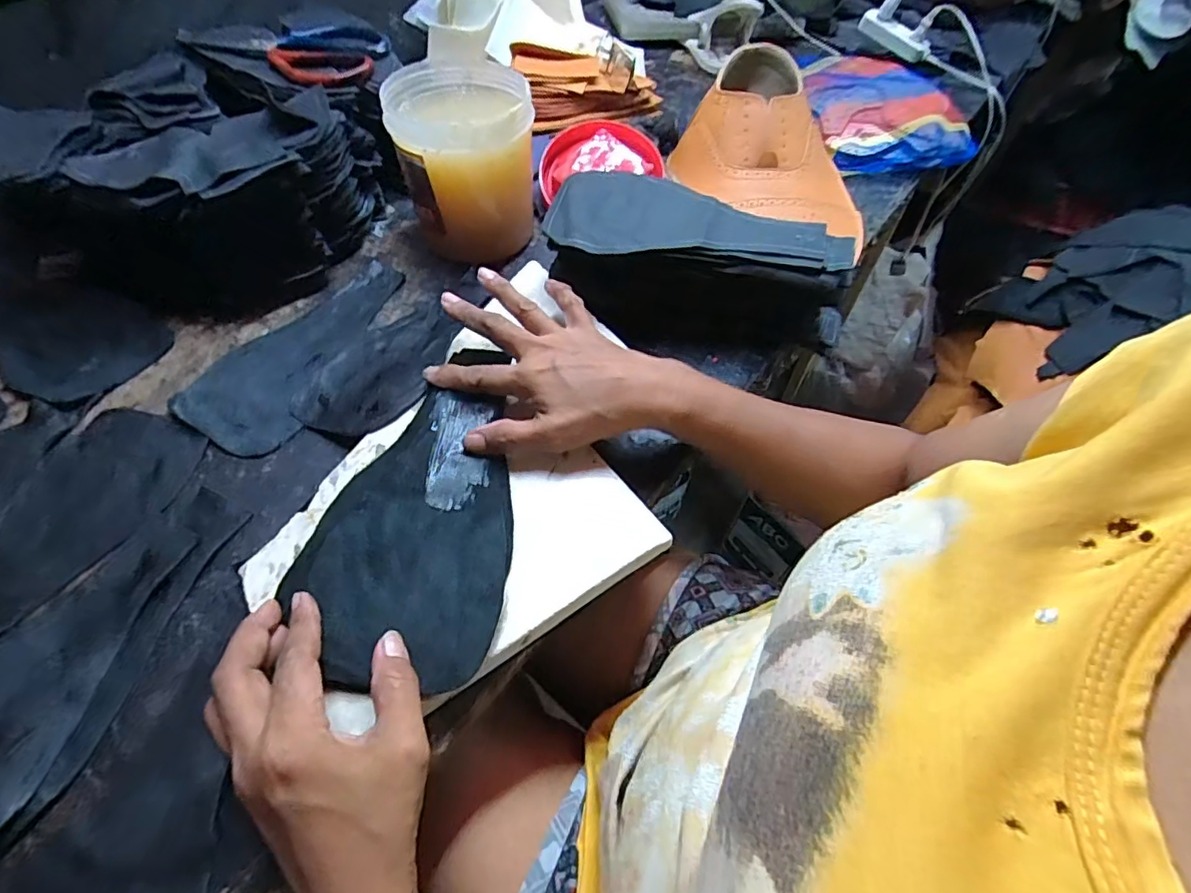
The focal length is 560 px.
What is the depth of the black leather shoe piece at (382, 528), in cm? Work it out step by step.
Edge pixels: (430, 387), (430, 697)
Real size ~ 19.3 cm
Size in the image = 697 - 387 = 310 px
Depth = focal length * real size / size in the image = 560 * 19.3 / 310 = 34.9 cm
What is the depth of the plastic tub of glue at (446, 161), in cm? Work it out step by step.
Edge pixels: (455, 62), (455, 261)
Real size ~ 17.9 cm
Size in the image = 261 - 62 = 199 px
Depth = focal length * real size / size in the image = 560 * 17.9 / 199 = 50.4 cm
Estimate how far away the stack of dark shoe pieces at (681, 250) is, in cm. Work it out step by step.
Edge pixels: (543, 230), (841, 317)
Real size ~ 25.6 cm
Size in the image = sqrt((841 - 543)**2 + (317 - 230)**2) = 310 px
Depth = focal length * real size / size in the image = 560 * 25.6 / 310 = 46.2 cm
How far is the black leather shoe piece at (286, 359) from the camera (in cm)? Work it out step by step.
Edge pixels: (205, 437), (400, 273)
Real size ~ 20.7 cm
Size in the image = sqrt((400 - 205)**2 + (437 - 273)**2) = 255 px
Depth = focal length * real size / size in the image = 560 * 20.7 / 255 = 45.5 cm
